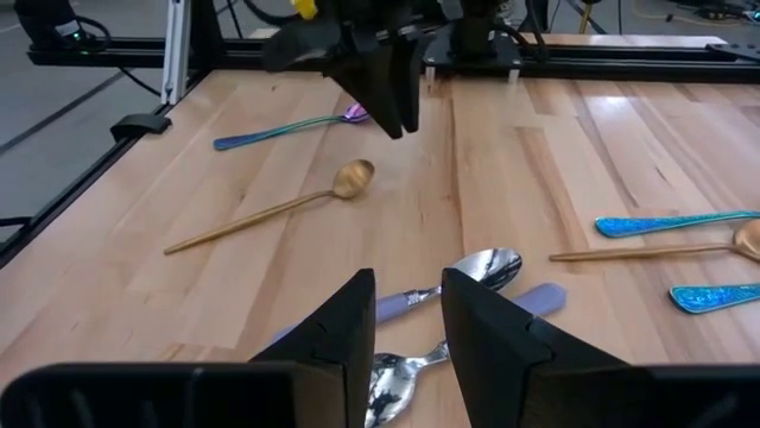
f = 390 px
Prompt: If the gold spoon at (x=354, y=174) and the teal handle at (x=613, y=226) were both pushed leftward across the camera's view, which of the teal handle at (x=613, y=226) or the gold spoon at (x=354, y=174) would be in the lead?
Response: the gold spoon

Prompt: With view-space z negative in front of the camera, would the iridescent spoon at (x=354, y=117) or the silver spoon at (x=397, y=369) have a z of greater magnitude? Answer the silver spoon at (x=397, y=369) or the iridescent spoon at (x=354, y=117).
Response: the iridescent spoon

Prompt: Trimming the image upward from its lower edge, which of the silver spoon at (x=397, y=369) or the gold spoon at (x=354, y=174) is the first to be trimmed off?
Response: the silver spoon

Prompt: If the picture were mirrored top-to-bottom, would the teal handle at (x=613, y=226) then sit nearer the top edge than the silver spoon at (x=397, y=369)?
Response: no

